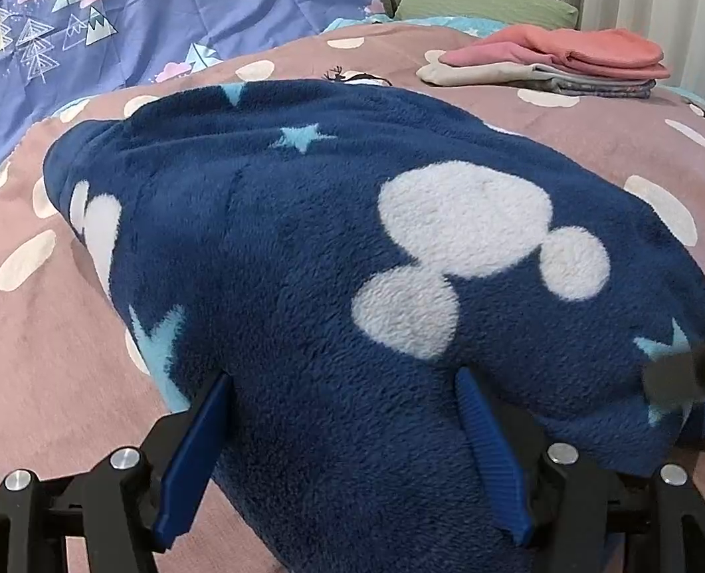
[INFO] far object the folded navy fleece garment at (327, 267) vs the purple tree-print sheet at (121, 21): The purple tree-print sheet
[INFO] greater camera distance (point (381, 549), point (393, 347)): Point (393, 347)
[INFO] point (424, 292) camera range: 0.125 meters
